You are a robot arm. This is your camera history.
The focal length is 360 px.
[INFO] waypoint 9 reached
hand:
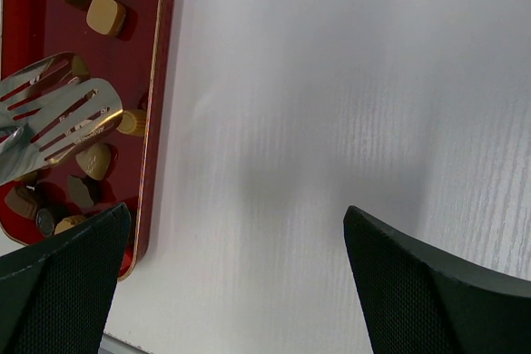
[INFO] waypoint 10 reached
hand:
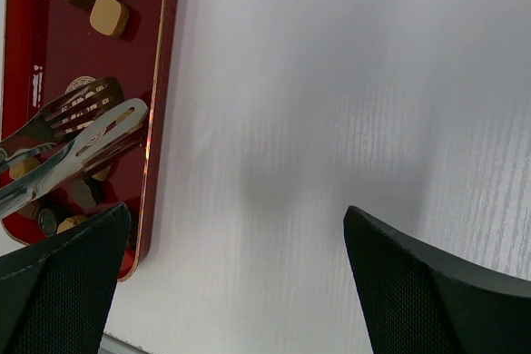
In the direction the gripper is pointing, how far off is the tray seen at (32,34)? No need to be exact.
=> about 202 mm
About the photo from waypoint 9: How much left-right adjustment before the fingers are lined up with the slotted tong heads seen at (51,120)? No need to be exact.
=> left by 105 mm
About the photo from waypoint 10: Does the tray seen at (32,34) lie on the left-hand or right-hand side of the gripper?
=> left
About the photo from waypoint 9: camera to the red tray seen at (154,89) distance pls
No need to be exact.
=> about 234 mm
